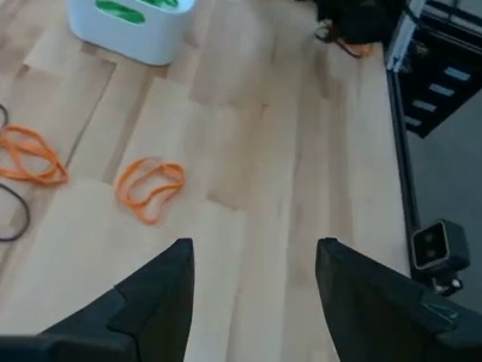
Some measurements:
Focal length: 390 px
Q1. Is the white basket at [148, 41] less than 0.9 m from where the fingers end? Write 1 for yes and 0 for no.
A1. 1

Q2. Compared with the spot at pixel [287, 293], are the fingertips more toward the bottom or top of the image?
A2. top

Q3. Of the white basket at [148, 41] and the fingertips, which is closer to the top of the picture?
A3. the white basket at [148, 41]

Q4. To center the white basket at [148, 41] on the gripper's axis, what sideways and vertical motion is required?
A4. 0.092 m left, then 0.061 m up

